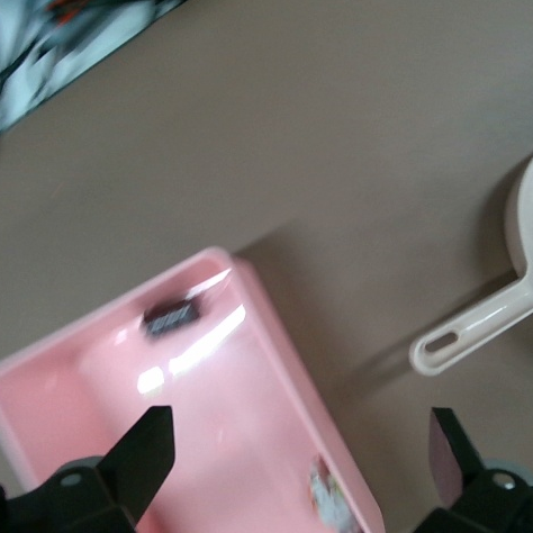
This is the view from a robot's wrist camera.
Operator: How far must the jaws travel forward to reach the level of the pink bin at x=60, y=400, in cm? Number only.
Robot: 25.6
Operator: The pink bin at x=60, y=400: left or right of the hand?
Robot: left
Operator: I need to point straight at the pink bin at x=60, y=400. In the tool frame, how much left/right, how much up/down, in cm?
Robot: 25.7 to the left, then 9.2 down
